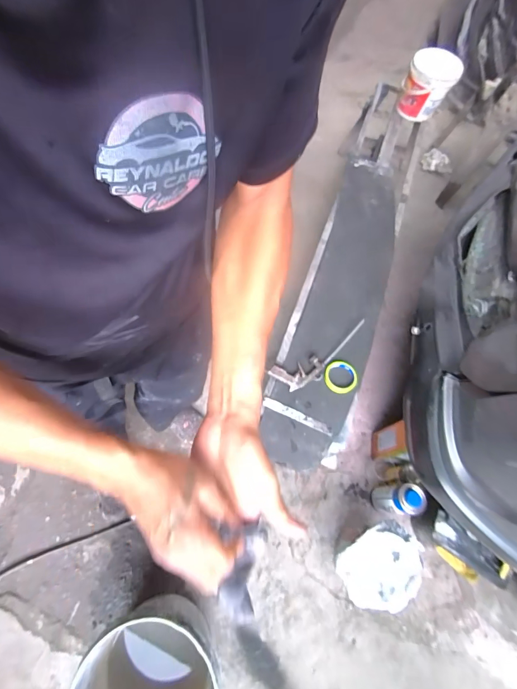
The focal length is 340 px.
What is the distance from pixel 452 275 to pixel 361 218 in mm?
430

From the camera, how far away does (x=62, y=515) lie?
107.9cm

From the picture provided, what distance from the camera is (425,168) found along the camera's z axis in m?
1.925

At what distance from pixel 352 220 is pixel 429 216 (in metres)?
0.775

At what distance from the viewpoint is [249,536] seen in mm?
333

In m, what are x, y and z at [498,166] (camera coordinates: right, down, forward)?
(0.846, -0.639, 1.296)

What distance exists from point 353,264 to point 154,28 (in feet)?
3.870

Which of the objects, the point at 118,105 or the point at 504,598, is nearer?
the point at 118,105

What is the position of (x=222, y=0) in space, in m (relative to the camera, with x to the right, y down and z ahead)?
(-0.019, -0.168, 0.163)

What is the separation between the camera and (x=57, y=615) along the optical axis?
96.0cm

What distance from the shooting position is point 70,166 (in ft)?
0.602

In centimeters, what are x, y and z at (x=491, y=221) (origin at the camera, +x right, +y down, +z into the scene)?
(75.6, -41.0, 119.7)

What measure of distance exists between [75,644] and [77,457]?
3.471 ft

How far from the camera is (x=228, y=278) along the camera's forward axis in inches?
14.62

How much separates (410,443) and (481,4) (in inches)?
89.64

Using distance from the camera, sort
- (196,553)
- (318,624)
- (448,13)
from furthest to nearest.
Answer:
(448,13) → (318,624) → (196,553)

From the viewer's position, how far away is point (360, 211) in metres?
1.356

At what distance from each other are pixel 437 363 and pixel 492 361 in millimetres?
116

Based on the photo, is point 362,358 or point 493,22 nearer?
point 362,358

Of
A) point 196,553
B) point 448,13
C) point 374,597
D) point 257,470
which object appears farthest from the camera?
point 448,13

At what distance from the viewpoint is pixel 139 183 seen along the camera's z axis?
0.694 feet

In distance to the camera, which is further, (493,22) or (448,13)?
(448,13)

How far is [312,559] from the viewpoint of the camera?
43.81 inches
